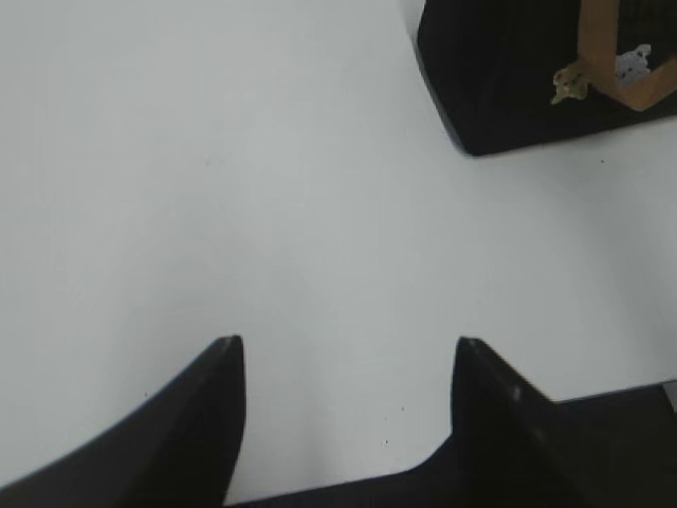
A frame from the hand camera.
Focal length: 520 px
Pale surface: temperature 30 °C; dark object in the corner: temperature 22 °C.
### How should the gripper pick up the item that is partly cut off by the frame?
Move to see it fully, then grip gently.

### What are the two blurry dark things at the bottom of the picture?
The gripper's fingers.

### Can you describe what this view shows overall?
A mostly bare, pale surface fills the view, with a few tiny specks on it. A dark object with an orange-brown band and small bear-like shapes is partly visible in the top right. Two dark gripper fingers reach in from the bottom edge.

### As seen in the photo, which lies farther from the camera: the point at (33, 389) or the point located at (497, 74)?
the point located at (497, 74)

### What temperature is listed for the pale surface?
The pale surface is listed at 30 °C.

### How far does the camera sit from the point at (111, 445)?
about 7.4 cm

